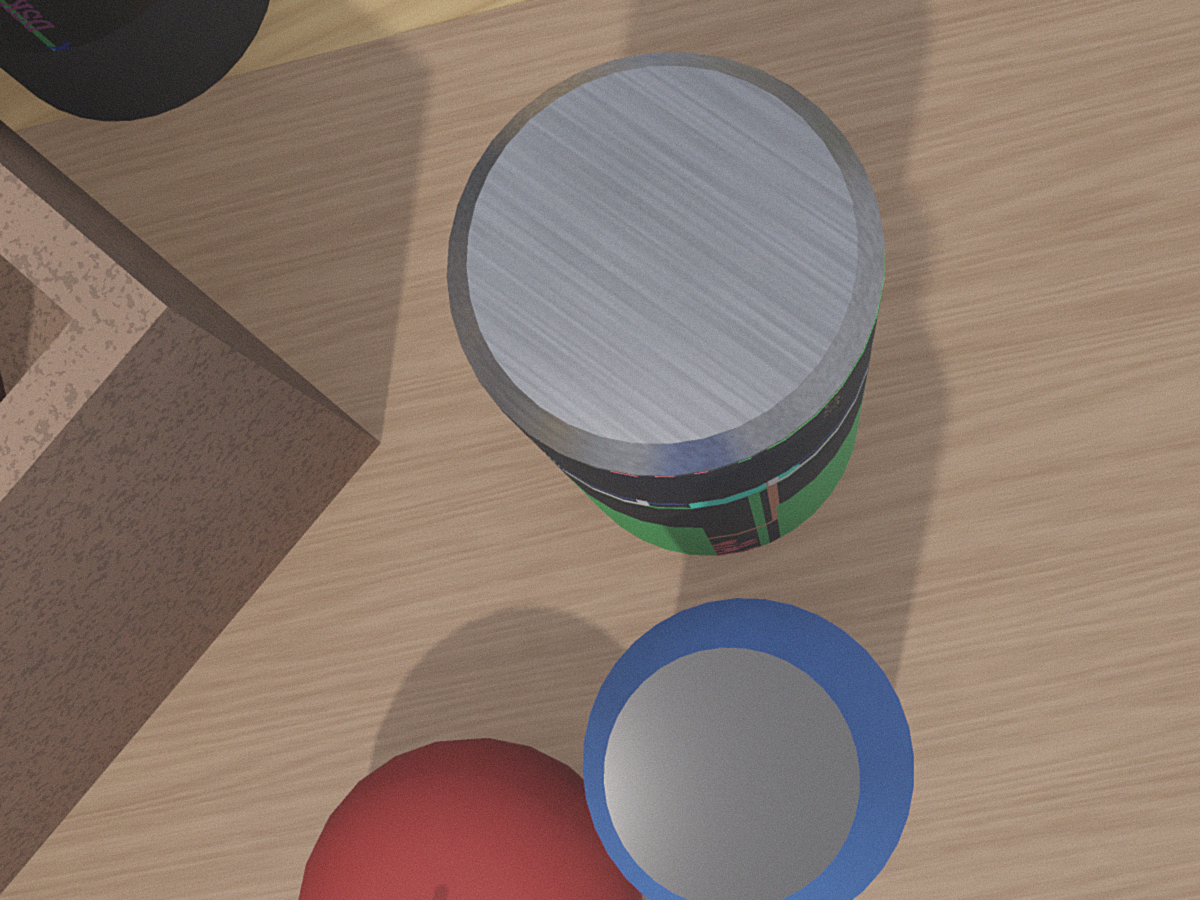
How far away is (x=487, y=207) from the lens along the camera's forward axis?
0.227 meters

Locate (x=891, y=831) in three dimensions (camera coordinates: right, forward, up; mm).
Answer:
(41, 213, -54)

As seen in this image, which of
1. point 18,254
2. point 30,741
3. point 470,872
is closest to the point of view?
point 18,254

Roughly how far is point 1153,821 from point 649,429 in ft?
0.543

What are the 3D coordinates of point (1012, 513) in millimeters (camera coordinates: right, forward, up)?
(90, 328, -14)

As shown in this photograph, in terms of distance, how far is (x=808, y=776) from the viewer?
0.176 meters

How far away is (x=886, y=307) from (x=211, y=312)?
0.148 m

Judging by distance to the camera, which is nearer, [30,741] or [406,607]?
[30,741]

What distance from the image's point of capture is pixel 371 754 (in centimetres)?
33.8

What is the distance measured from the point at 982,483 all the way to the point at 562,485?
9.3 cm

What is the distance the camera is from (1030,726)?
1.050 feet

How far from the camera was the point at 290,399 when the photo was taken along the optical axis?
0.962 ft

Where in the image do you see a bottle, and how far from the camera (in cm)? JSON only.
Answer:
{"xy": [748, 758], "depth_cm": 17.7}

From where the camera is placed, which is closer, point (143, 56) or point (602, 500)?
point (602, 500)

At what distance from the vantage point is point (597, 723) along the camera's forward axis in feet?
0.723

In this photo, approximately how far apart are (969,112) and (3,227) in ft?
0.697

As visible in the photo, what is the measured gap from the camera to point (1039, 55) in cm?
34.5

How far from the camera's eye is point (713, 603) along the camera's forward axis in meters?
0.226
